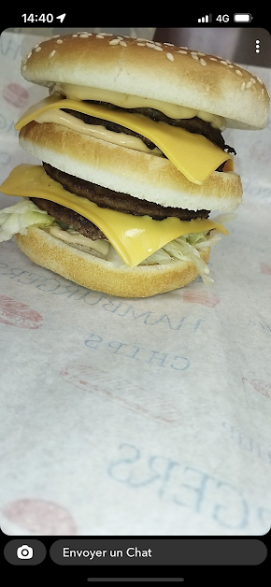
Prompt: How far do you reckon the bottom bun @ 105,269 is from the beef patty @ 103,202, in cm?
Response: ~3.2 cm

